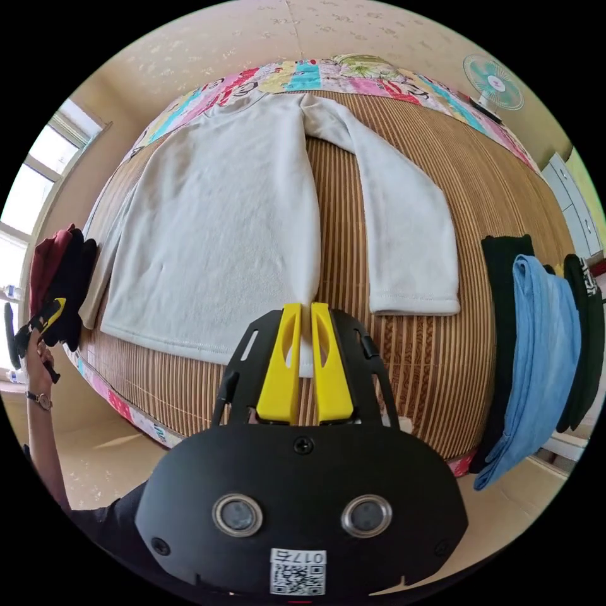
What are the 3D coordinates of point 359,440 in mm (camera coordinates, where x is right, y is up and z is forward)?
(19, -42, 45)

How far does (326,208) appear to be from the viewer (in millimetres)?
204

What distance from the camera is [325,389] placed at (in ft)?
0.218

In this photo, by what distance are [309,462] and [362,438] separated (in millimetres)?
18

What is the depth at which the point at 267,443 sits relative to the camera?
45 millimetres

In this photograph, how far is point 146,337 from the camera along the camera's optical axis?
202 mm

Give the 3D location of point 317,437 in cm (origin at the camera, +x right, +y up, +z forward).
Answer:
(0.6, -4.0, 4.6)

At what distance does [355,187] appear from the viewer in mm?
205

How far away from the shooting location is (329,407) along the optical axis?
6.1 centimetres

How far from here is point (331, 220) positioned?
0.649 ft

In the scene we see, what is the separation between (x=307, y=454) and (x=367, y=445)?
0.062 ft

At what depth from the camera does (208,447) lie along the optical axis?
0.041 meters

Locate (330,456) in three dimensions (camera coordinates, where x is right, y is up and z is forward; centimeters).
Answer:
(0.9, -4.4, 4.1)

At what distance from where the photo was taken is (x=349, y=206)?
0.199m
